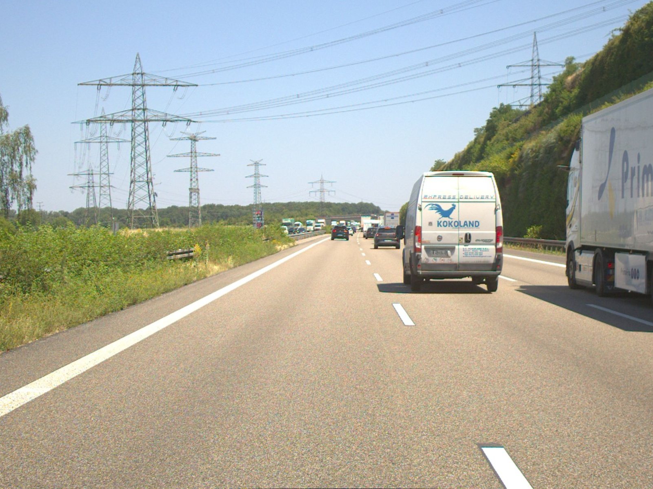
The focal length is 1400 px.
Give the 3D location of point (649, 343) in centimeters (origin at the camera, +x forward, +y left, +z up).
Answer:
(1807, -418, -128)

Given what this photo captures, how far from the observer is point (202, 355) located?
16.4 metres

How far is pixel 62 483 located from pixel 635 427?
4559mm

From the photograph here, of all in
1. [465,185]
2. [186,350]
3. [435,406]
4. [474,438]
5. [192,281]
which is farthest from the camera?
[192,281]

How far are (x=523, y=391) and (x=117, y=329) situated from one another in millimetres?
8820

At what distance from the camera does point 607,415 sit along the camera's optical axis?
11340 millimetres

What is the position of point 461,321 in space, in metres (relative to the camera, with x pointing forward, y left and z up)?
(22.36, -2.16, -1.22)

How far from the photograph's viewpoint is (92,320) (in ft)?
70.6

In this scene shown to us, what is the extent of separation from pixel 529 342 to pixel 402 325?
343 cm

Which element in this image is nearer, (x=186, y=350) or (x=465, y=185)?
(x=186, y=350)

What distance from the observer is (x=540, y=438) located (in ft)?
32.9

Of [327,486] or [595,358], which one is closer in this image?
[327,486]

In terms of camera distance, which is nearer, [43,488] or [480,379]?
[43,488]

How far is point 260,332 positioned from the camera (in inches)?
770

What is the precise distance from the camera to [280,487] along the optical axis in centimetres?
809

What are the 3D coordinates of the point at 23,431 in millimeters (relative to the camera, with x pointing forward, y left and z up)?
(10331, 2236, -1371)

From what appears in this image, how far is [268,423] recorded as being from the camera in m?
10.7

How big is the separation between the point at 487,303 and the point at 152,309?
21.6ft

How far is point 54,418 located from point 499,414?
11.7 feet

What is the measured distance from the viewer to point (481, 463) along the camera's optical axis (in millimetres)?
9013

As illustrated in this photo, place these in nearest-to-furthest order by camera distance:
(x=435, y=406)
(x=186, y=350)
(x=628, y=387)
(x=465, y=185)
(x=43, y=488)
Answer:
(x=43, y=488), (x=435, y=406), (x=628, y=387), (x=186, y=350), (x=465, y=185)

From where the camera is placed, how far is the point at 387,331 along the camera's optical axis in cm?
1975

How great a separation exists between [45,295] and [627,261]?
39.5ft
